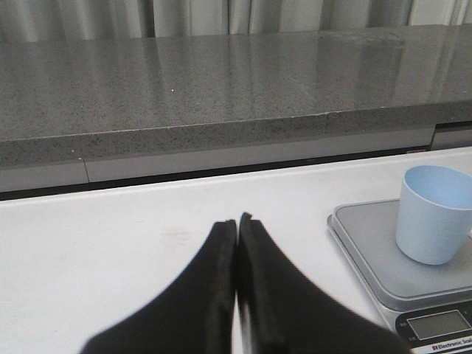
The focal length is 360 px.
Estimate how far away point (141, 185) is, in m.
0.56
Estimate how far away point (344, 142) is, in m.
0.62
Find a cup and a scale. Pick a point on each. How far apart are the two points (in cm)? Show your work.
Cup: pixel (435, 209), depth ≈ 33.0 cm
Scale: pixel (422, 300), depth ≈ 34.7 cm
Difference in the image plane ≈ 8.9 cm
Depth difference = 34.7 - 33.0 = 1.7 cm
Total distance = sqrt(difference in the image plane^2 + depth difference^2) = sqrt(8.9^2 + 1.7^2) = 9.1 cm
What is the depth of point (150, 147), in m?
0.53
